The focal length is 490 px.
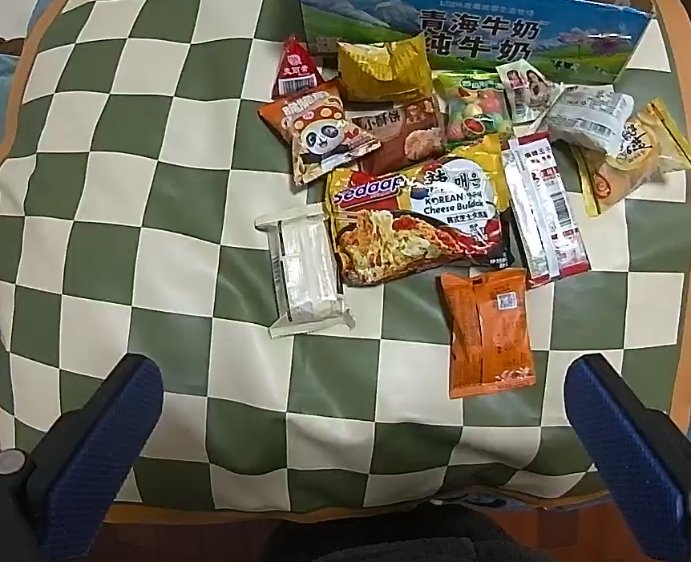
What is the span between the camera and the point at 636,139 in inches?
11.49

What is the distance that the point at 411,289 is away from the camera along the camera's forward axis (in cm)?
31.4

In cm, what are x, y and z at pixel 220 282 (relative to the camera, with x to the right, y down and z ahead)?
(-8.0, 0.2, 31.4)

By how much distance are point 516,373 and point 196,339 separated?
203 millimetres

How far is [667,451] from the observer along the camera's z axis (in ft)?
0.23

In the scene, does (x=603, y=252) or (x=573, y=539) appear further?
(x=573, y=539)

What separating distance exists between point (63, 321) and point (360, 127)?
0.25 m

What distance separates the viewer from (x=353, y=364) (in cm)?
30.3

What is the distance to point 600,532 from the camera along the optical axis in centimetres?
88.3

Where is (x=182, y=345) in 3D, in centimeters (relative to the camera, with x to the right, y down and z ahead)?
(-10.4, 4.4, 30.6)

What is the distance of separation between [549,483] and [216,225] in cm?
29.6

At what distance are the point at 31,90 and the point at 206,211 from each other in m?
0.23

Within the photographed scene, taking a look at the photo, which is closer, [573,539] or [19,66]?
[19,66]

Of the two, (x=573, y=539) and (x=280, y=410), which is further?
(x=573, y=539)

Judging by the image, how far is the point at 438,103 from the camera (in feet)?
1.06

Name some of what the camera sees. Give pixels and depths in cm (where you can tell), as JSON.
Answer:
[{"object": "empty open cardboard box", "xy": [470, 30], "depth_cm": 29.1}, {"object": "long red-white packet", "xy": [545, 206], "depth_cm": 29.9}, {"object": "green-and-white checkered cloth", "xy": [132, 118], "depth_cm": 34.0}, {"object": "orange packet", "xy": [486, 332], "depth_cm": 29.4}, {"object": "clear white packet", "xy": [305, 267]}, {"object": "Korean noodle pack", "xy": [417, 218], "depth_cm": 29.6}]

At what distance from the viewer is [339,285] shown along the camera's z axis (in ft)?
1.02

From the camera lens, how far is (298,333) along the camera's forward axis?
1.000 feet
